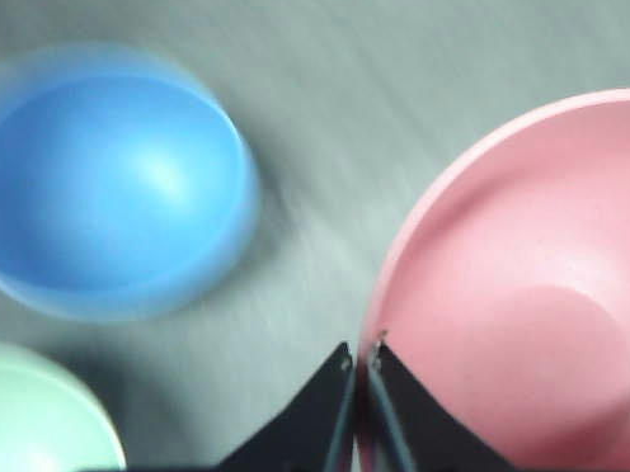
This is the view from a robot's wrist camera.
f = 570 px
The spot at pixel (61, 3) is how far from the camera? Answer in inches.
I'd say 16.3 inches.
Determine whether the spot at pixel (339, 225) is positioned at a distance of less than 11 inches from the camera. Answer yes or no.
No
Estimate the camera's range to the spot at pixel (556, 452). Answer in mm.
The depth is 174 millimetres.
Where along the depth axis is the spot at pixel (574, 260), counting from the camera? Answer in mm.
About 183 millimetres.
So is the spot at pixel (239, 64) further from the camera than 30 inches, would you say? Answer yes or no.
No
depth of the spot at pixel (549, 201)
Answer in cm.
Approximately 17.2 centimetres.
